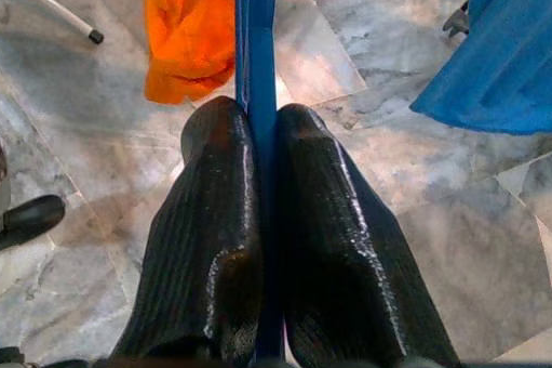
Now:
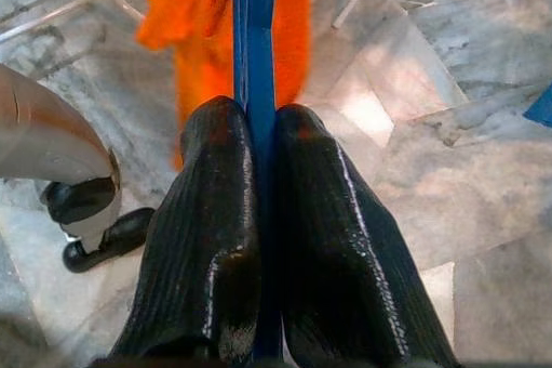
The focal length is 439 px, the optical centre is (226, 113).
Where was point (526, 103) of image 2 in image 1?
[417, 90]
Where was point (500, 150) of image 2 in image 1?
[393, 133]
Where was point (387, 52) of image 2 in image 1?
[295, 40]
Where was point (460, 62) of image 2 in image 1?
[361, 51]
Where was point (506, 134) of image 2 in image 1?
[398, 118]
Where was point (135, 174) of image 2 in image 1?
[38, 160]
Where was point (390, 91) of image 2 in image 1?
[296, 77]
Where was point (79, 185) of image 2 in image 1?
out of view
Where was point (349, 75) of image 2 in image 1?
hidden
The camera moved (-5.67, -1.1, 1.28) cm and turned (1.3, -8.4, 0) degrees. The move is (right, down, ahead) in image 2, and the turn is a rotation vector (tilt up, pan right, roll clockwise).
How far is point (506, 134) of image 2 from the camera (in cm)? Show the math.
In image 1: (398, 118)
Lens distortion: small
Without the rotation = (398, 118) rotated by (-1.3, 8.4, 0) degrees = (477, 129)
Disparity in x = 477 - 506 = -29 px
Pixels from centre = 477 - 226 = 251 px
Depth = (focal length * move right - pixels from centre * move ahead) / disparity = (439 * (-5.67) - 251 * 1.28) / (-29) = (-2489.13 - 321.28) / (-29) = -2810.41 / (-29) = 96.9 cm
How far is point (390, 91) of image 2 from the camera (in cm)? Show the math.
In image 1: (296, 77)
Lens distortion: small
Without the rotation = (296, 77) rotated by (-1.3, 8.4, 0) degrees = (364, 86)
Disparity in x = 364 - 390 = -26 px
Pixels from centre = 364 - 226 = 138 px
Depth = (focal length * move right - pixels from centre * move ahead) / disparity = (439 * (-5.67) - 138 * 1.28) / (-26) = (-2489.13 - 176.64) / (-26) = -2665.77 / (-26) = 102.5 cm
